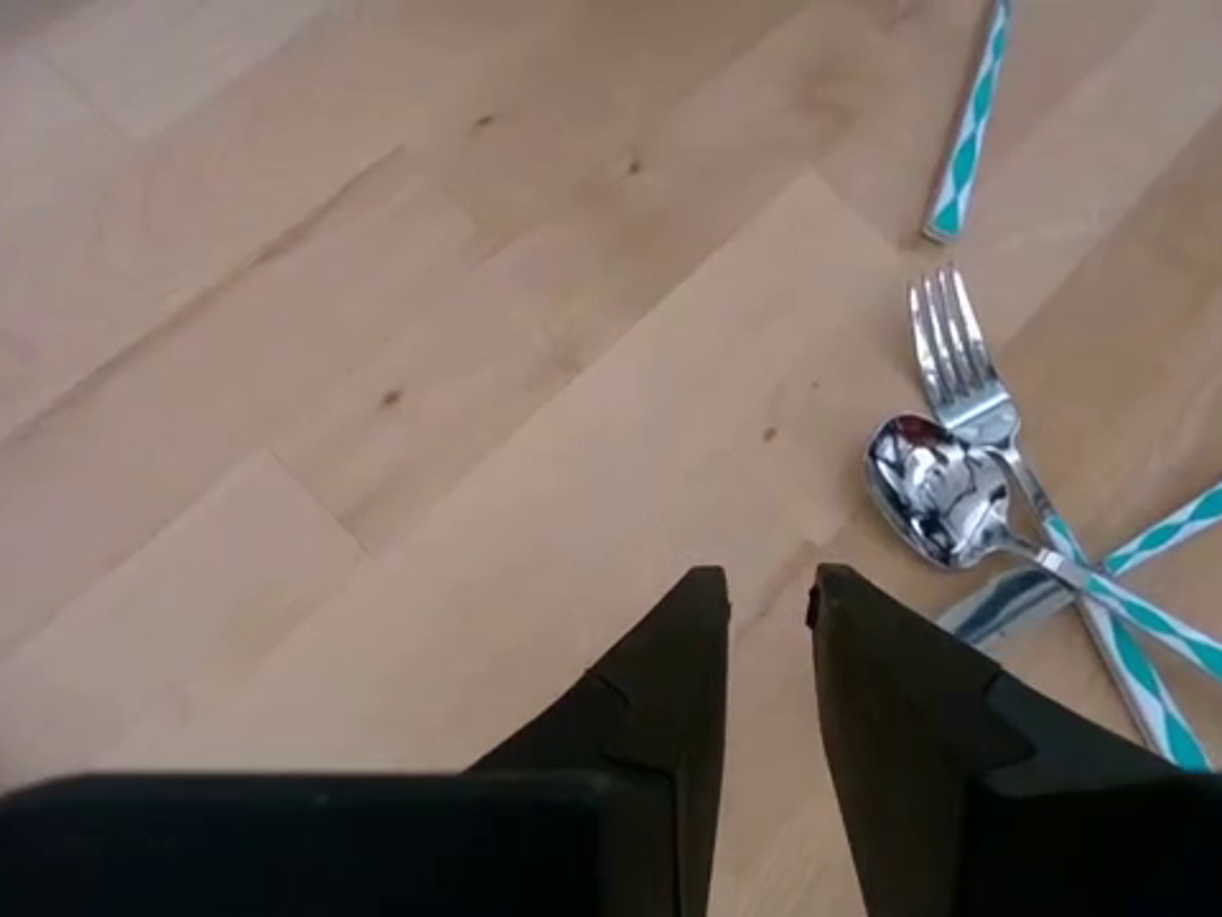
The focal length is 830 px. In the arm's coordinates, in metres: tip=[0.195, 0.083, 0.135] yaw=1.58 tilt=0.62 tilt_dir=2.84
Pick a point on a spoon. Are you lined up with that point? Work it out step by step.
Spoon: pixel (940, 487)
Spot straight below the gripper: (636, 640)
Gap right in the image ~ 0.089 m
Gap up in the image ~ 0.046 m
Image right, in the arm's axes = (cos(yaw), sin(yaw)) = (cos(1.58), sin(1.58)) = (-0.009, 1.000)
Image up, in the arm's axes = (-sin(yaw), cos(yaw)) = (-1.000, -0.009)
Move = gap right * image right + gap up * image up = 0.089 * (-0.009, 1.000) + 0.046 * (-1.000, -0.009) = (-0.047, 0.089) m
New position = tip + move = (0.195, 0.083) + (-0.047, 0.089) = (0.148, 0.172) m
Length of the move = sqrt((-0.047)**2 + 0.089**2) = 0.101 m
Lined up (within 0.02 m)? 0.101 >= 0.02, so no
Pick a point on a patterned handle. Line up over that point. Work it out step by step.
Patterned handle: pixel (945, 217)
Spot straight below the gripper: (636, 640)
Gap right in the image ~ 0.107 m
Gap up in the image ~ 0.148 m
Image right, in the arm's axes = (cos(yaw), sin(yaw)) = (cos(1.58), sin(1.58)) = (-0.009, 1.000)
Image up, in the arm's axes = (-sin(yaw), cos(yaw)) = (-1.000, -0.009)
Move = gap right * image right + gap up * image up = 0.107 * (-0.009, 1.000) + 0.148 * (-1.000, -0.009) = (-0.149, 0.106) m
New position = tip + move = (0.195, 0.083) + (-0.149, 0.106) = (0.046, 0.189) m
Length of the move = sqrt((-0.149)**2 + 0.106**2) = 0.183 m
Already lined up (within 0.02 m)? 0.183 >= 0.02, so no
